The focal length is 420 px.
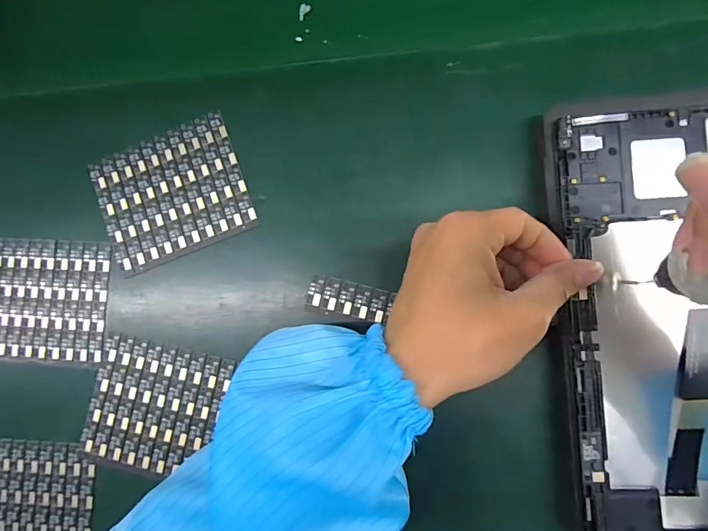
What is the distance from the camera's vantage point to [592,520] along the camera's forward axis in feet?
0.71

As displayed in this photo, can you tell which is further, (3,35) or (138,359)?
(3,35)

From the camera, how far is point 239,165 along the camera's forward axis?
0.925 ft

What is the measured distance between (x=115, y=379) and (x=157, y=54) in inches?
10.25

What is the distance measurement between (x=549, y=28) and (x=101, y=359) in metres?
0.37

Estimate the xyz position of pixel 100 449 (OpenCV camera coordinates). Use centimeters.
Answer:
(-16.7, 12.1, 27.7)

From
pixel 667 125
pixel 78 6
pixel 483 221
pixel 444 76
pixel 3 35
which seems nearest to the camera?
pixel 483 221

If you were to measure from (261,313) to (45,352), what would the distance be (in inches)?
6.13

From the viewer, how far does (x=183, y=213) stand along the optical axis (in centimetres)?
28.3

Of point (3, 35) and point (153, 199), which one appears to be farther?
point (3, 35)

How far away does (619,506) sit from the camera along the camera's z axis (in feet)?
0.70

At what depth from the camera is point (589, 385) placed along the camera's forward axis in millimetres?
222

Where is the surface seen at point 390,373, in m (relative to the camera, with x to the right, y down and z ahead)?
(0.016, 0.048, 0.186)

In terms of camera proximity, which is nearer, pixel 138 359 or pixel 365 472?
pixel 365 472

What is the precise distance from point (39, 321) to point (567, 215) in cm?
34.7

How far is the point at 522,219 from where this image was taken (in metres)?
0.21

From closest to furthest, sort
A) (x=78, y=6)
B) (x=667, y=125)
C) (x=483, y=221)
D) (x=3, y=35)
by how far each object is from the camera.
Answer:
(x=483, y=221), (x=667, y=125), (x=3, y=35), (x=78, y=6)

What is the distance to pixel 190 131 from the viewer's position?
0.939ft

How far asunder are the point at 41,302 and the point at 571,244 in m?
0.34

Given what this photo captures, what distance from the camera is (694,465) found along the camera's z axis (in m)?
0.21

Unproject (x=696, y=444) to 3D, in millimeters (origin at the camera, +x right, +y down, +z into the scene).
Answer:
(178, 93, 214)

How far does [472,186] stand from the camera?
264mm

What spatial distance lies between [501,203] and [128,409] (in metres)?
0.28
